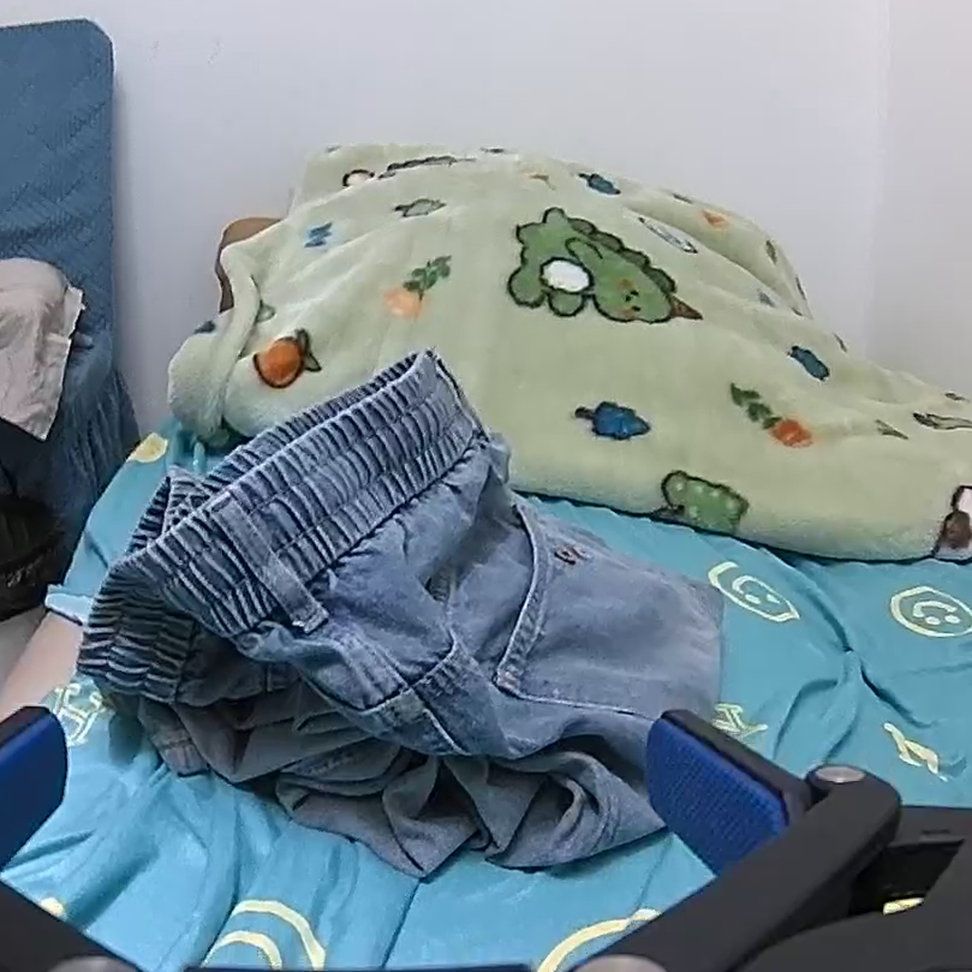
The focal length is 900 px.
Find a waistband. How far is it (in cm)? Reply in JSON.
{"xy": [227, 549], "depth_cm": 31.6}
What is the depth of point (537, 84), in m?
1.187
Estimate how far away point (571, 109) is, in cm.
119.9
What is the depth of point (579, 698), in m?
0.356
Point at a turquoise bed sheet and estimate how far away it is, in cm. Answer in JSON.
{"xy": [881, 669], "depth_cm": 51.4}
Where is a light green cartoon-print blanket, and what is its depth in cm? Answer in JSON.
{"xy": [640, 344], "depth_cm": 75.5}
